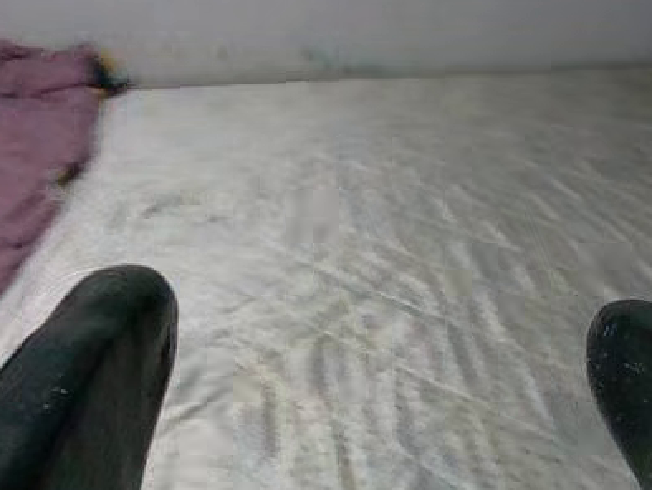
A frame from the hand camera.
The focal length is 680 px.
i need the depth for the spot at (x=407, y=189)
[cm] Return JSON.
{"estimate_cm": 100.3}
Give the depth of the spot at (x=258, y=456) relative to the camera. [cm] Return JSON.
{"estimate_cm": 57.0}
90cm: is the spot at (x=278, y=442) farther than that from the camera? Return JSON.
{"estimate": false}
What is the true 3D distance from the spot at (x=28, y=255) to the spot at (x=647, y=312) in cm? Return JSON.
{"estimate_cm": 89.7}
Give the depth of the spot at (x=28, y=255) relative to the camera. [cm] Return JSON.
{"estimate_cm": 87.7}
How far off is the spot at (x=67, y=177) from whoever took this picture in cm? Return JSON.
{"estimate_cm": 105.3}
